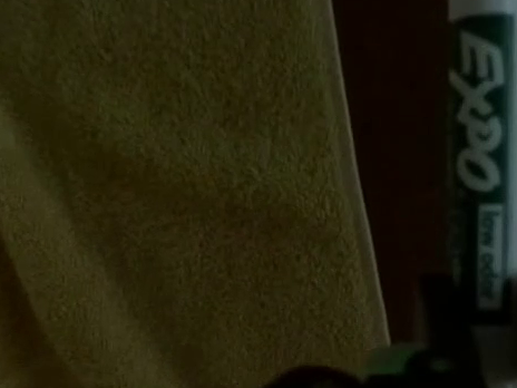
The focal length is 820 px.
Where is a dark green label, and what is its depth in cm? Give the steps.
Pixel: (481, 35)
Endpoints: (479, 321), (485, 16)
Span in the image = sqrt((485 - 479)^2 + (321 - 16)^2) = 305 px
True span: about 6.0 cm
Distance = focal length * true span / span in the image = 820 * 6.0 / 305 = 16.1 cm
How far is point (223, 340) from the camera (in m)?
0.373
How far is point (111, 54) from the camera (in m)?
0.375
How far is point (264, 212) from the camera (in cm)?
35.2
